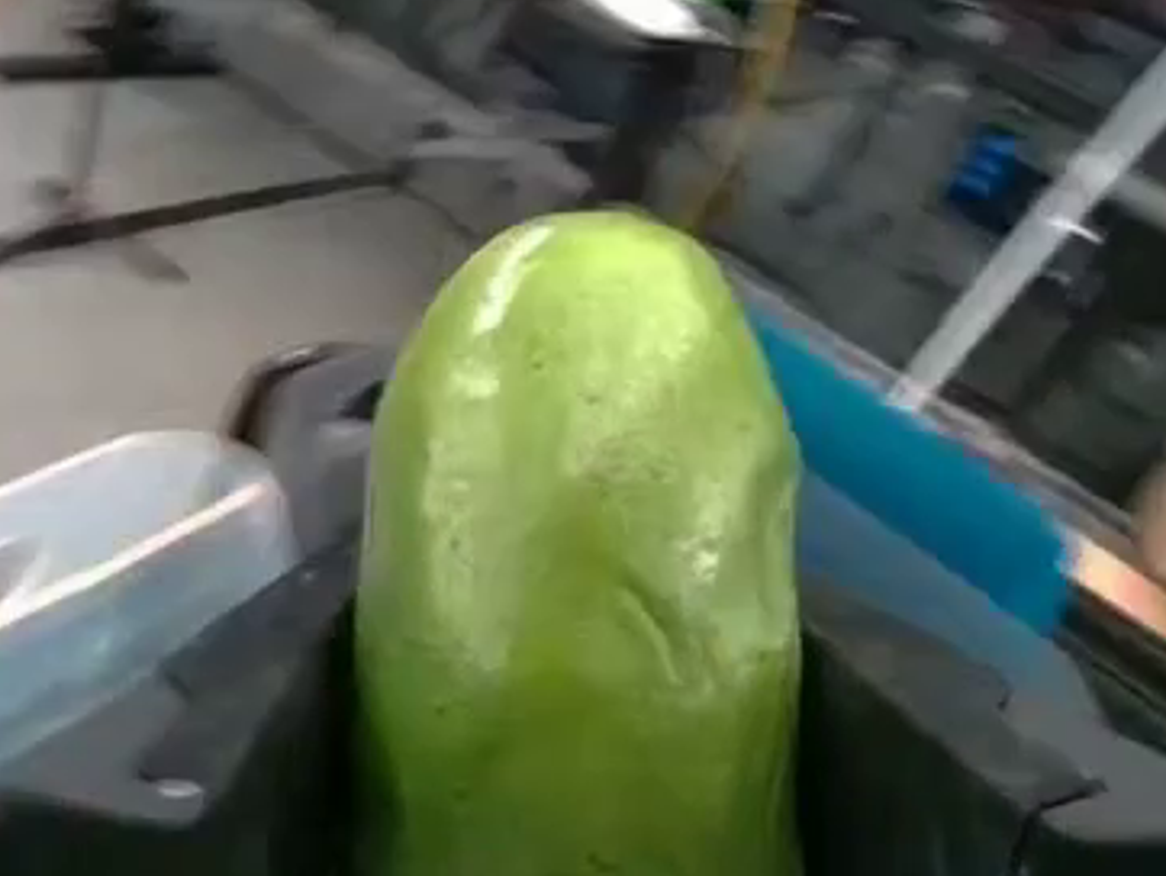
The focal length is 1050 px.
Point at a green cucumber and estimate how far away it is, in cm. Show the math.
Pixel: (584, 587)
Edges: (355, 590), (797, 590)
Size in pixels = 797 - 355 = 442 px
True size: about 3.4 cm
Distance = focal length * true size / size in pixels = 1050 * 3.4 / 442 = 8.1 cm
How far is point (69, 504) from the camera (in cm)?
19.8
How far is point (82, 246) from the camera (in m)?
2.062
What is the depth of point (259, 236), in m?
2.354
